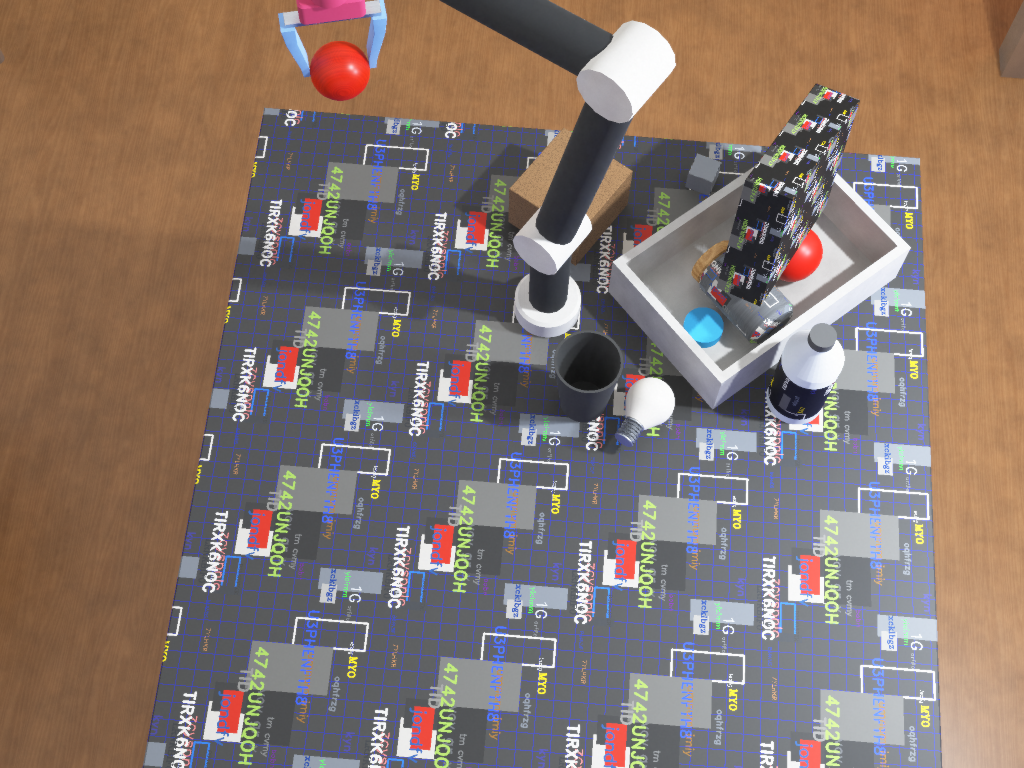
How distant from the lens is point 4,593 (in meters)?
2.525

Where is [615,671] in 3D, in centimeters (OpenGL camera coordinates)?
(11.5, -31.8, -164.1)

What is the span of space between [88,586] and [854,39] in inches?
72.42

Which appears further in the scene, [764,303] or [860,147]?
[860,147]

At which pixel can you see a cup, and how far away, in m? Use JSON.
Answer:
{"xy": [586, 371], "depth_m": 1.764}

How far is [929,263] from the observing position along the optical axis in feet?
9.237

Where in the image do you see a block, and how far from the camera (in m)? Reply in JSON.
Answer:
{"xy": [703, 174], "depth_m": 1.873}

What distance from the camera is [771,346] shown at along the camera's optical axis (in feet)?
5.665

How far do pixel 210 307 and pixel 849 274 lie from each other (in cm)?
133.7

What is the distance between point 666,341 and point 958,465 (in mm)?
1082

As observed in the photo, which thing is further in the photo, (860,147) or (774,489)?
(860,147)

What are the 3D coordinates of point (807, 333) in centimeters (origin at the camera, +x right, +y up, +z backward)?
(33.1, 5.7, -165.9)

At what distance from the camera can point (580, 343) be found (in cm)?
170.9

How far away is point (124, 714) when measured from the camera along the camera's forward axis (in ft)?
8.012

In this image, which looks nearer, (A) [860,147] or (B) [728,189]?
(B) [728,189]

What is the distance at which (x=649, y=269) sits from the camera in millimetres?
1840

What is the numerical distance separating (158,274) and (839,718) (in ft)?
5.417

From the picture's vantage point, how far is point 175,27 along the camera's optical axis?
9.919 feet

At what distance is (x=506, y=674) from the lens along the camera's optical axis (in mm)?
1638
